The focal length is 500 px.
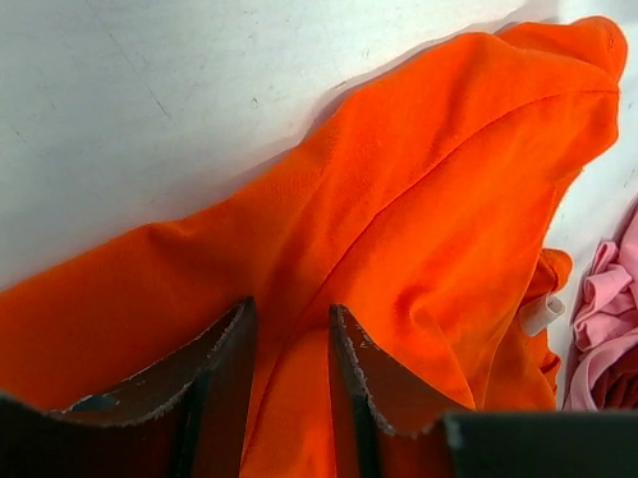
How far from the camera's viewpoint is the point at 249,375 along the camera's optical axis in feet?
0.438

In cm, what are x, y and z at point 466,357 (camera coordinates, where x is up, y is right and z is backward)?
(-5.5, 6.8, -23.1)

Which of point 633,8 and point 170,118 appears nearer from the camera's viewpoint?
point 170,118

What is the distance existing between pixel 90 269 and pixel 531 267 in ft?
0.620

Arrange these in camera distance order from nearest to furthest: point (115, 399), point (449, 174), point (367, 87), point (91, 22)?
point (115, 399), point (91, 22), point (367, 87), point (449, 174)

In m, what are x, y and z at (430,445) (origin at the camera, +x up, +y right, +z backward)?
(-0.015, 0.008, -0.035)

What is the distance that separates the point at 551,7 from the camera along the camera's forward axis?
231 mm

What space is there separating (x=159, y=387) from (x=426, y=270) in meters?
0.132

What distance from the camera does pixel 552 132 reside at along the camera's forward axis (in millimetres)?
201

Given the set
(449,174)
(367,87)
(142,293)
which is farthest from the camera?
(449,174)

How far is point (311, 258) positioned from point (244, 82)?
0.187 feet

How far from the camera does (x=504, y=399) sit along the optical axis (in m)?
0.282

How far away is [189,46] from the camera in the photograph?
12.0 centimetres

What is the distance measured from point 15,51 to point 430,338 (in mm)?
164

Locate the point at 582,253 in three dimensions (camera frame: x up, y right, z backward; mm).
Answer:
(-10, 182, -347)

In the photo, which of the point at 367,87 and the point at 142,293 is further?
the point at 367,87

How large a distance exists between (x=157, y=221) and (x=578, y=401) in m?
0.388

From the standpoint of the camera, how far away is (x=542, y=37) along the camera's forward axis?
207 millimetres

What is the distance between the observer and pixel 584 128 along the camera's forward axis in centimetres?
21.0

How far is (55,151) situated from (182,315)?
0.172 ft

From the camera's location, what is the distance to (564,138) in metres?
0.207

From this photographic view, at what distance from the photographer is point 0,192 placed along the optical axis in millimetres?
100

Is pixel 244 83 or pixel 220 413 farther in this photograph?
pixel 244 83
